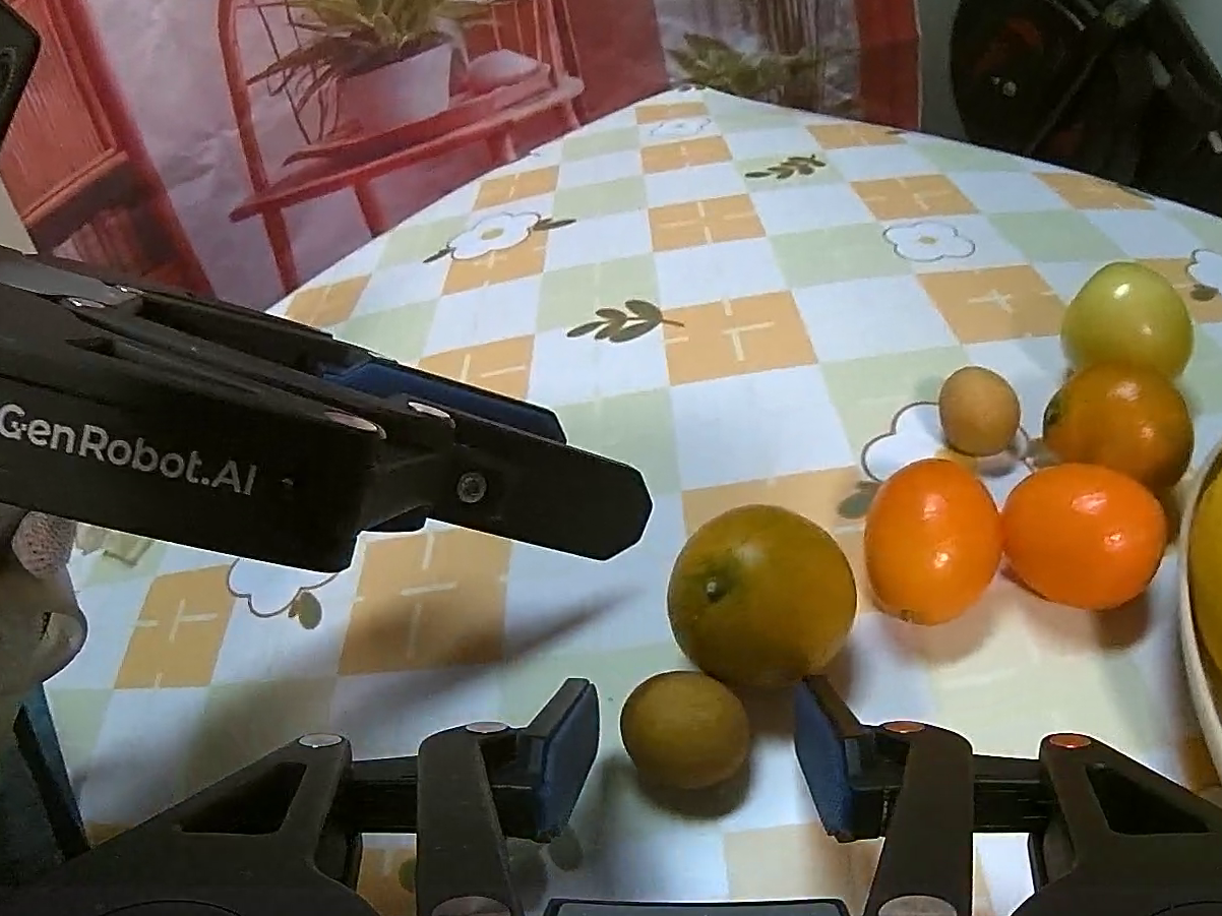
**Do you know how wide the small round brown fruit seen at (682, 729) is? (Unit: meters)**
0.03 meters

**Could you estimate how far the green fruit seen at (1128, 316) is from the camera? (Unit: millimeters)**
205 millimeters

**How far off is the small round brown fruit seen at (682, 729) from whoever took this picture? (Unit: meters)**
0.15 meters

